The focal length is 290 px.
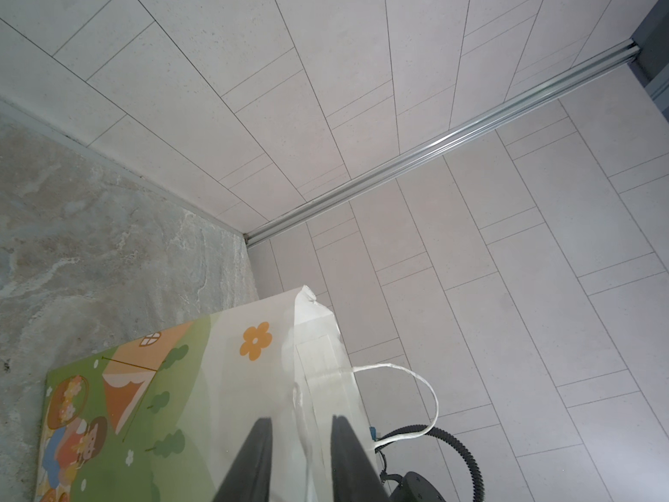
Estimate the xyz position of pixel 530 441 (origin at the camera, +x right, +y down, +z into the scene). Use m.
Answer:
(0.394, 0.364, 0.616)

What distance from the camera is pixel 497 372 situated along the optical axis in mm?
654

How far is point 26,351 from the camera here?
0.237 meters

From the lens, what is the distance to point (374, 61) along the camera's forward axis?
0.494m

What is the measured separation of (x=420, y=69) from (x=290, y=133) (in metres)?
0.254

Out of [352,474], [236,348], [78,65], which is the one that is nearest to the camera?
[352,474]

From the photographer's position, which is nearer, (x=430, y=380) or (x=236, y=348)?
(x=236, y=348)

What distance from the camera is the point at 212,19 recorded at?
0.345 m

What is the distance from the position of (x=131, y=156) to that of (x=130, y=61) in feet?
0.510

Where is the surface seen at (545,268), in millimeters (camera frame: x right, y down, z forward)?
(450, 37, 679)

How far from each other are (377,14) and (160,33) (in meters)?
0.288

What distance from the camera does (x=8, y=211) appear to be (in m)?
0.265

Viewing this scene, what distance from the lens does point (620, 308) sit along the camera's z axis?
2.094 ft

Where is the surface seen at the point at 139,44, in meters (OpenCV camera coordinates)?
(-0.236, -0.232, 0.332)

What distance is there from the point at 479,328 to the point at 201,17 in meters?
0.724

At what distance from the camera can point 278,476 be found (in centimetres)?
11.7

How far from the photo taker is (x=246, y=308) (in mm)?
194

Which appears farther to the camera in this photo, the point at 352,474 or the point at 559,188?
the point at 559,188

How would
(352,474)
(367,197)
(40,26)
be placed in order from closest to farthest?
(352,474), (40,26), (367,197)

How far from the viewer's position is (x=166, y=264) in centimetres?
45.8

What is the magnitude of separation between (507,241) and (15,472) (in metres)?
0.848

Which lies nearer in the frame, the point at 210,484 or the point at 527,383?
the point at 210,484

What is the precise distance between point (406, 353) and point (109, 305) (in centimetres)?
60.6
